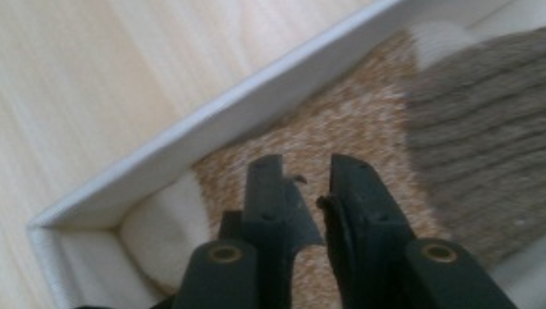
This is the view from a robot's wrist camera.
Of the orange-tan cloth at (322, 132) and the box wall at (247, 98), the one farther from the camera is the orange-tan cloth.
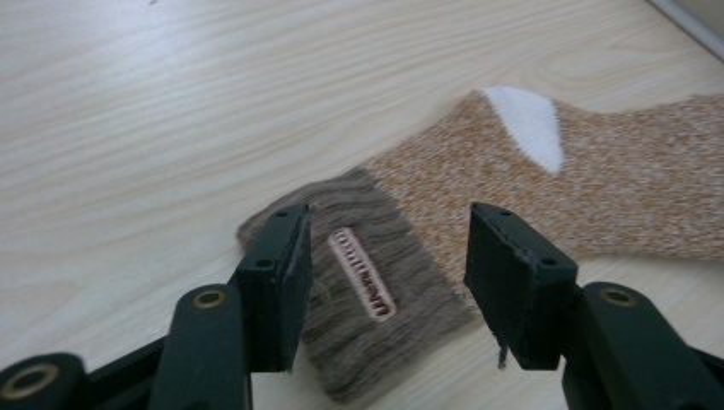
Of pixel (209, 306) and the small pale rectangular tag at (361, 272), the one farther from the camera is the small pale rectangular tag at (361, 272).
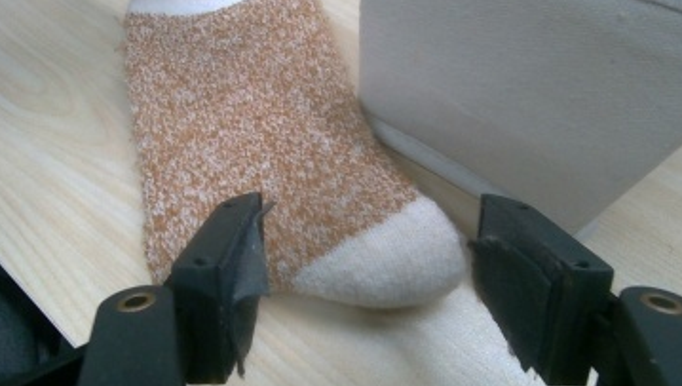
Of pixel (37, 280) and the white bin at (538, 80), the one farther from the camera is pixel (37, 280).
